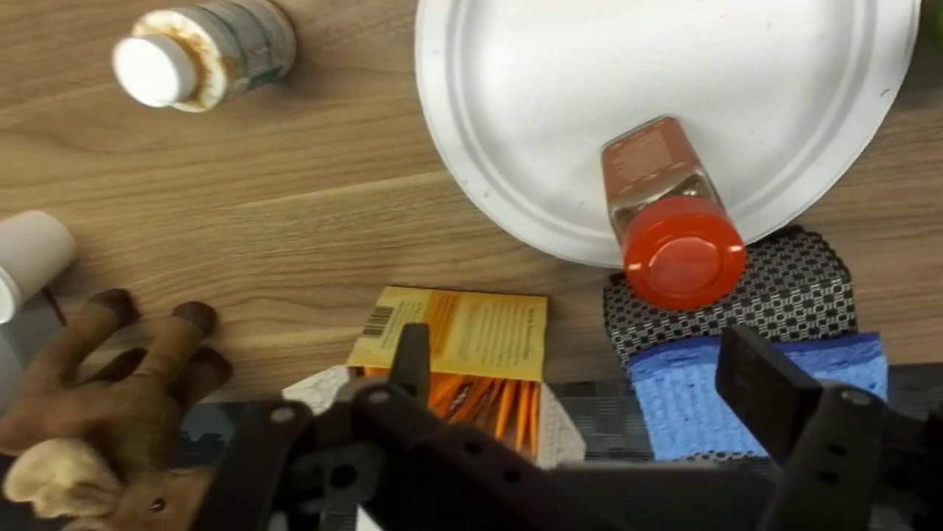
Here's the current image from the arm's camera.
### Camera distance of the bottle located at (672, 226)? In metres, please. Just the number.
0.196

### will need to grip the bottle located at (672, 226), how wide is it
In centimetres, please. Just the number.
4.1

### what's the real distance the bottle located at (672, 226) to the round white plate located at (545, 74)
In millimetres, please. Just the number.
123

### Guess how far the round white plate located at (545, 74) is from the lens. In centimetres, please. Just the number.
27.8

